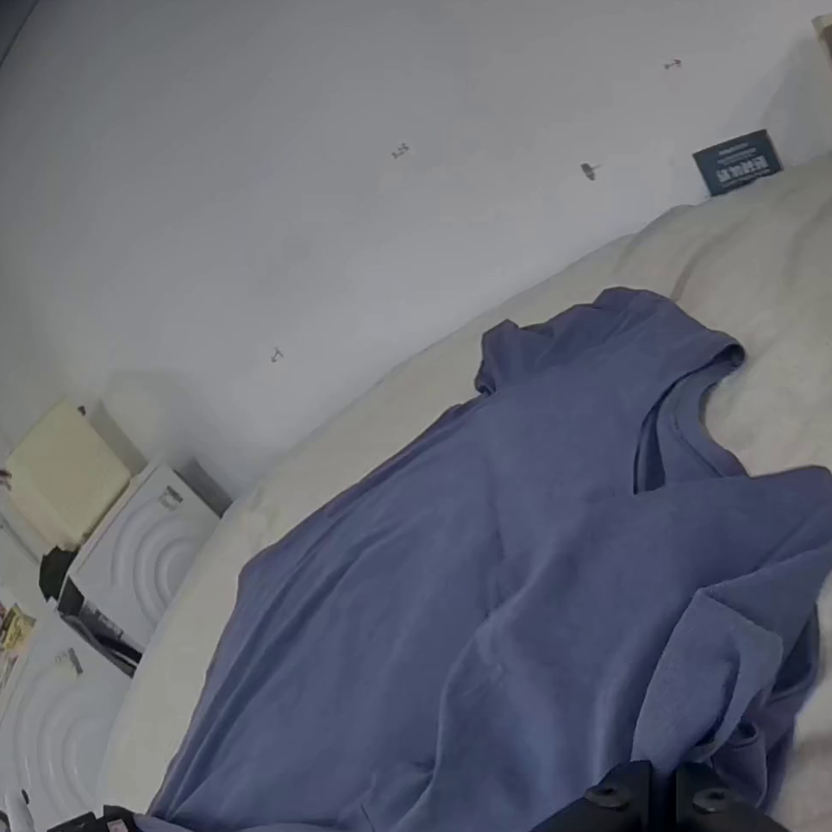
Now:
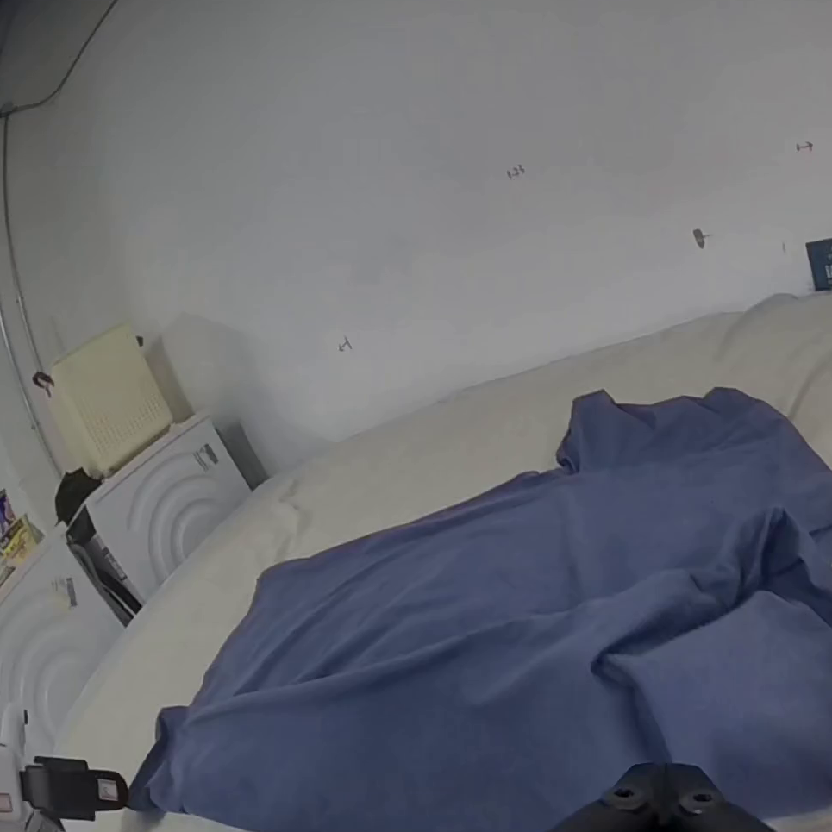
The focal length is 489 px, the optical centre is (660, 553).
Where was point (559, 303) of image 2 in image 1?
[467, 262]
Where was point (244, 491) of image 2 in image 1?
[214, 519]
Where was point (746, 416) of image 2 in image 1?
[630, 306]
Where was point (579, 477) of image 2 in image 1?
[495, 396]
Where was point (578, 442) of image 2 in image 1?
[491, 369]
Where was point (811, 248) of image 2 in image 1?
[699, 158]
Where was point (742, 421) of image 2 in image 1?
[628, 310]
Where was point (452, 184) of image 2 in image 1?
[342, 177]
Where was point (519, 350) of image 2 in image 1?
[439, 316]
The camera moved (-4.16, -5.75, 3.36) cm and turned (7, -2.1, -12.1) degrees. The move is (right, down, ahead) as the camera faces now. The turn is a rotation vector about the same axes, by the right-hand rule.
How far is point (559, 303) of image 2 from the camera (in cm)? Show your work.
In image 1: (467, 262)
Lens distortion: too large to triangulate
Estimated depth ≈ 102.6 cm
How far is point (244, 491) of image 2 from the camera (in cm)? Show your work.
In image 1: (214, 519)
Lens distortion: too large to triangulate
Estimated depth ≈ 125.6 cm
